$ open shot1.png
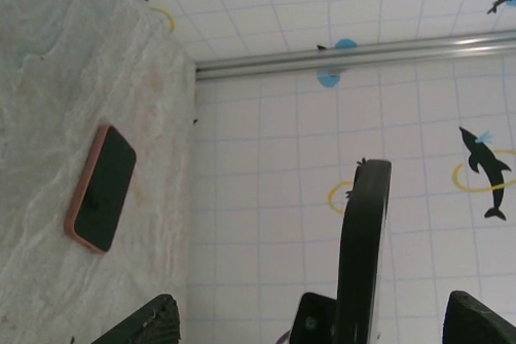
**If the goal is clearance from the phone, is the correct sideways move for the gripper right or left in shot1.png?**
left

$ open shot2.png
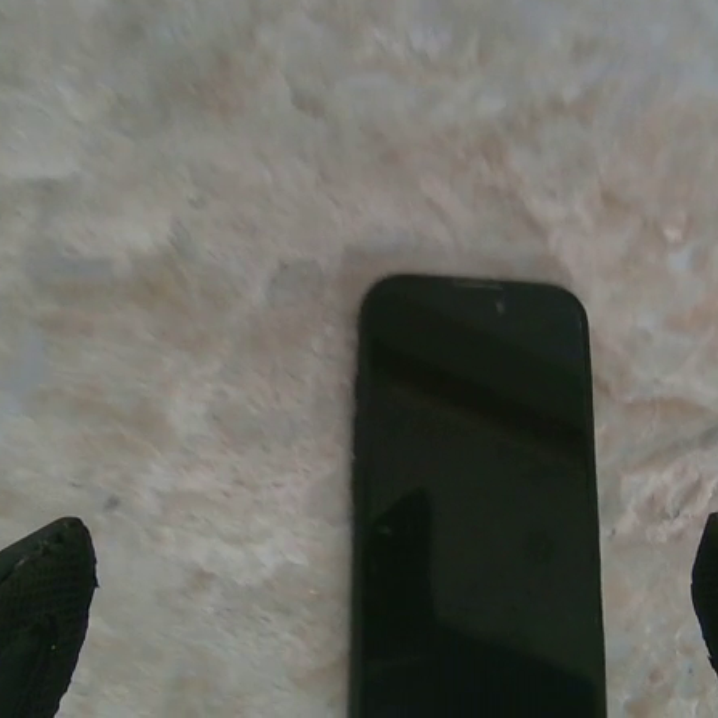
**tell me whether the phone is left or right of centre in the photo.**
right

